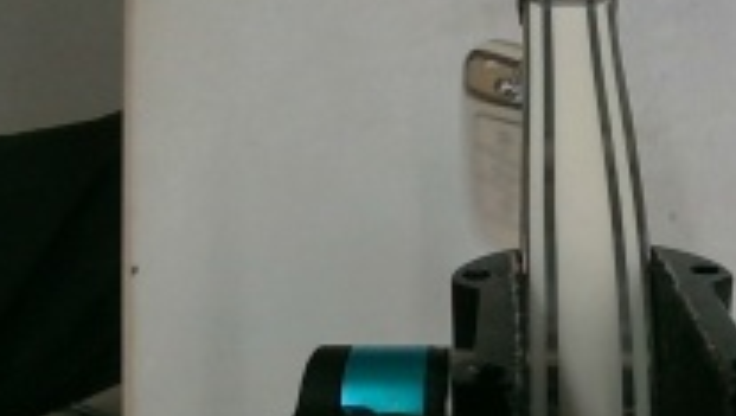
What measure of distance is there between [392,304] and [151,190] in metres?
0.101

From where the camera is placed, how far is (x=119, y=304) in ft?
1.423

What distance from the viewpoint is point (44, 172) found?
0.441 meters

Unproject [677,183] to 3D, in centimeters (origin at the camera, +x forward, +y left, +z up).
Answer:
(24.9, -10.4, 0.9)

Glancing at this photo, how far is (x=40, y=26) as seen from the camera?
124.6 cm

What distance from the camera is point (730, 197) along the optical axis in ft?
0.793

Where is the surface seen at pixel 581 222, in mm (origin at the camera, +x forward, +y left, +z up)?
(89, -25, -2)

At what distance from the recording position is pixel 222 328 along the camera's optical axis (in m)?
0.258

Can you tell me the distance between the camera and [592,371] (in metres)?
0.081

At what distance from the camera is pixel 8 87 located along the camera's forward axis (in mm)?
1196

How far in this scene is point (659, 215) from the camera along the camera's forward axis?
243mm

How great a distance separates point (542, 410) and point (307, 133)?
0.219m

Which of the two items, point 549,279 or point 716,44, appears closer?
point 549,279

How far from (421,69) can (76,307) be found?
241 mm

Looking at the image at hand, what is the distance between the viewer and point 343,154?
0.929 feet

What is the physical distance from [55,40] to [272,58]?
3.323 feet

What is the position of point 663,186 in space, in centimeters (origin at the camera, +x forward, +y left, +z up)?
(24.9, -9.9, 0.8)

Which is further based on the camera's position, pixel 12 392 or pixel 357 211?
pixel 12 392

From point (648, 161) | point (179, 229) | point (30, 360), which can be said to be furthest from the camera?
point (30, 360)

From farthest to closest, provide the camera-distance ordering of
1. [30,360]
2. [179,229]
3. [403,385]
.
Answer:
1. [30,360]
2. [179,229]
3. [403,385]

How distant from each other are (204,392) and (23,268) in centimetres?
21.9

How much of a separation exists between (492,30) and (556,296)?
0.229 m

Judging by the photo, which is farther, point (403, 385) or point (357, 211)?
point (357, 211)
